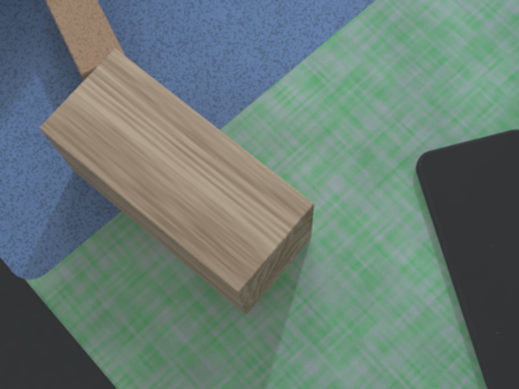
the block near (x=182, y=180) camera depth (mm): 433
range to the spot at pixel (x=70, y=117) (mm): 446
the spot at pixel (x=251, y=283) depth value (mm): 429
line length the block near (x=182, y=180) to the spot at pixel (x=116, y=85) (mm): 66
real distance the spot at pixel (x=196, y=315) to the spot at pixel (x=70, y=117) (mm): 136
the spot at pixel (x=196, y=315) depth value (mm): 487
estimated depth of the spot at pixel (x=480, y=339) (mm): 469
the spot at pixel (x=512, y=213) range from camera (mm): 489
